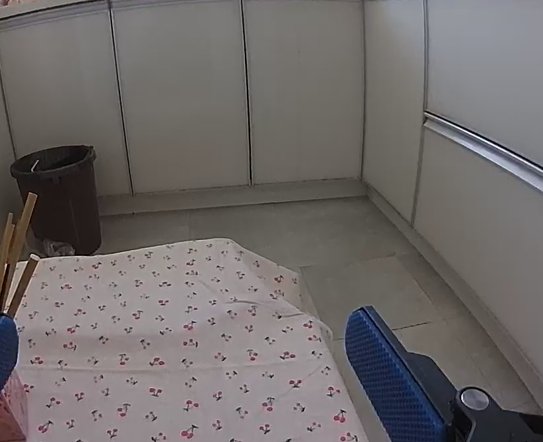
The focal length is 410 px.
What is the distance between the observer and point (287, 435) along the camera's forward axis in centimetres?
36.4

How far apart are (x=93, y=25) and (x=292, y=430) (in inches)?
47.28

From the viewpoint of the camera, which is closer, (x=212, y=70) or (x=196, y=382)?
(x=196, y=382)

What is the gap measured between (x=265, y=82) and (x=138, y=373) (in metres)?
1.039

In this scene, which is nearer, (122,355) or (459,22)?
(122,355)

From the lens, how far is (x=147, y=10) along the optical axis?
3.551 feet

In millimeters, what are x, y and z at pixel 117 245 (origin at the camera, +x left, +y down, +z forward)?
(473, 79, 1200)

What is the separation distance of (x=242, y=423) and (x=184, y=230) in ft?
3.181

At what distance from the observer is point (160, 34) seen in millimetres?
1122

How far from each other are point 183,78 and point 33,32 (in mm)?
516

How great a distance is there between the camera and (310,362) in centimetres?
45.8

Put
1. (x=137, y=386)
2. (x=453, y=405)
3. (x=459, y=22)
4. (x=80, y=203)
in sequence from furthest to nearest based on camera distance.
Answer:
(x=80, y=203), (x=459, y=22), (x=137, y=386), (x=453, y=405)

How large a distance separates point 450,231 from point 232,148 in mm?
743

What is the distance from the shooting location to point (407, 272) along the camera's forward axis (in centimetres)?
109.0

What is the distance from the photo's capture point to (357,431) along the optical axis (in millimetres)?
367

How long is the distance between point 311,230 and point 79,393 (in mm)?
992

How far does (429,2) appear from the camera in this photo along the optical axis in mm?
842

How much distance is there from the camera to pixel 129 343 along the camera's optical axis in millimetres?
464

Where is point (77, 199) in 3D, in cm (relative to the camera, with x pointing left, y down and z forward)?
(53.4, -5.7, 104.6)

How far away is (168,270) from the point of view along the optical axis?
611 mm

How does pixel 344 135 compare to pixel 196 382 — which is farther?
pixel 344 135

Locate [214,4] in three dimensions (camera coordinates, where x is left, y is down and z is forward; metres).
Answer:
(0.150, -0.655, 1.116)

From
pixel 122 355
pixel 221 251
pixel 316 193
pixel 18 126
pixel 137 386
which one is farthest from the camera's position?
pixel 316 193
